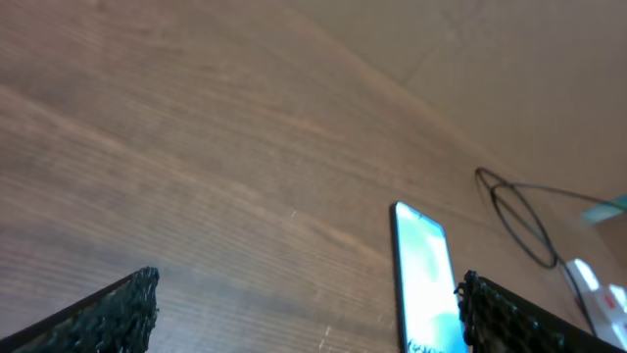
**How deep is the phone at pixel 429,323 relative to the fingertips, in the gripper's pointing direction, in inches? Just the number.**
4.5

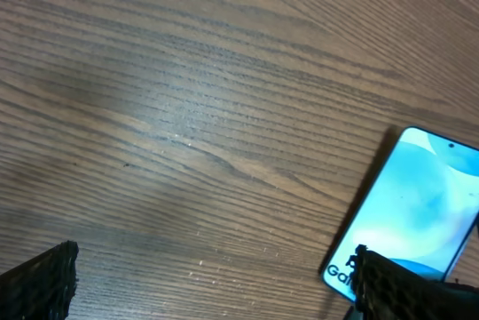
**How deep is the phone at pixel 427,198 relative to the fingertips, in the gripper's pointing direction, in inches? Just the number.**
5.2

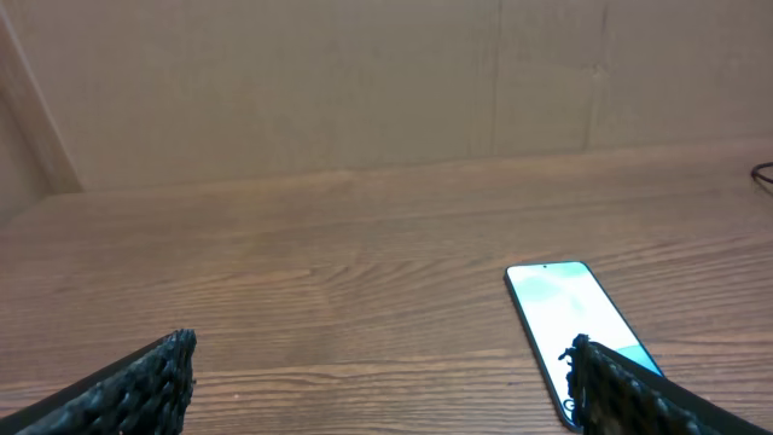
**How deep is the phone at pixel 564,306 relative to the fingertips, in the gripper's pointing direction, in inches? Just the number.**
7.3

